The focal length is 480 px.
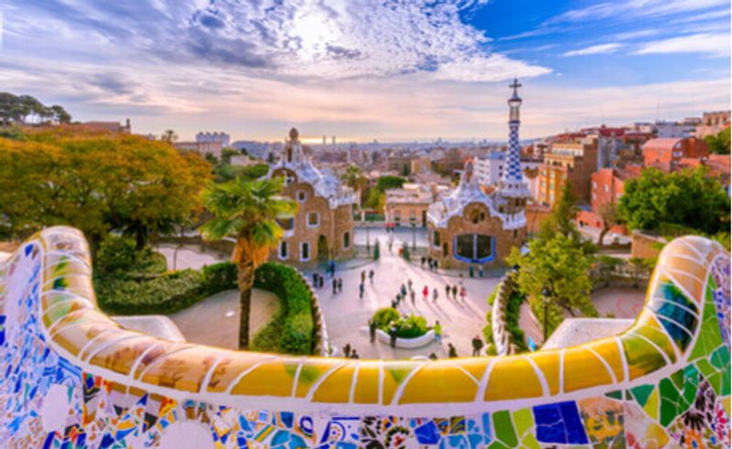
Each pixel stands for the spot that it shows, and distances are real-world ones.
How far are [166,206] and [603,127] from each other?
232 feet

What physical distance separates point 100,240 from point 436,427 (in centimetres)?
2339

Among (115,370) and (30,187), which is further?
(30,187)

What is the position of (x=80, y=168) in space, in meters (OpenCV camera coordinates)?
(-11.80, -2.31, 20.08)

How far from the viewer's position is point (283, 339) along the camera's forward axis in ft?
44.5

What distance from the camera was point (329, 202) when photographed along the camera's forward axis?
2703 centimetres

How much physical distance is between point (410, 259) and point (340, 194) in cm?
551

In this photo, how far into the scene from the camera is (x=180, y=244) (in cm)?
2717

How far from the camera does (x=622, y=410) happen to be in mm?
3367

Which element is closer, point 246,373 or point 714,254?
point 246,373

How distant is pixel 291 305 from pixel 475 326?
677 cm

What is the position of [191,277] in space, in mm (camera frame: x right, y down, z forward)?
(-7050, 2146, 19609)

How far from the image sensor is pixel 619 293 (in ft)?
70.2

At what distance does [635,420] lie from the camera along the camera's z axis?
340 cm

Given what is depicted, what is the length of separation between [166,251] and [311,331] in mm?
17589

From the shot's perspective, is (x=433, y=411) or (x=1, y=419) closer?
(x=433, y=411)

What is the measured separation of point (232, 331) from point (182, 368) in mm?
13121

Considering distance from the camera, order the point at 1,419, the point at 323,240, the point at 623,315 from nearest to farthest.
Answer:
the point at 1,419 < the point at 623,315 < the point at 323,240

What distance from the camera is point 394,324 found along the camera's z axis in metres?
16.2

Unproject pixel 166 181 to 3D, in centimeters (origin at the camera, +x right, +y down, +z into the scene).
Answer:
(-970, -210, 2362)

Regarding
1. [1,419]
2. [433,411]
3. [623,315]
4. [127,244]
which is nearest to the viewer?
[433,411]

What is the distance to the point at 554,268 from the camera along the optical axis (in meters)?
16.0

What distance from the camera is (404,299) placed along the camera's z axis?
20.7m
